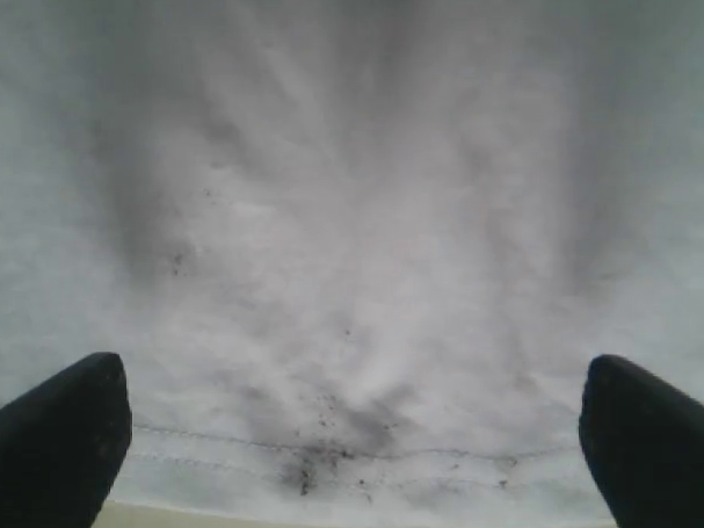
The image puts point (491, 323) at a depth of 0.143 metres.
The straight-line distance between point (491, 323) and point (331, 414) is 0.046 metres.
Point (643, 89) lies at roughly 0.135 metres from the camera.
